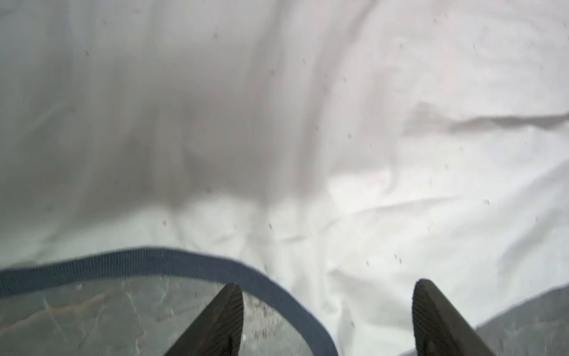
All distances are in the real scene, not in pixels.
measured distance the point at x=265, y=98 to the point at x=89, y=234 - 135 millimetres
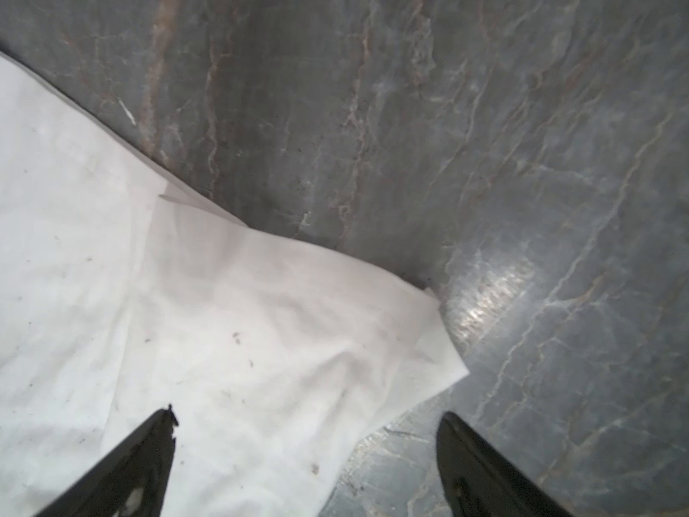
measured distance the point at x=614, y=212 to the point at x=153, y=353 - 227 millimetres
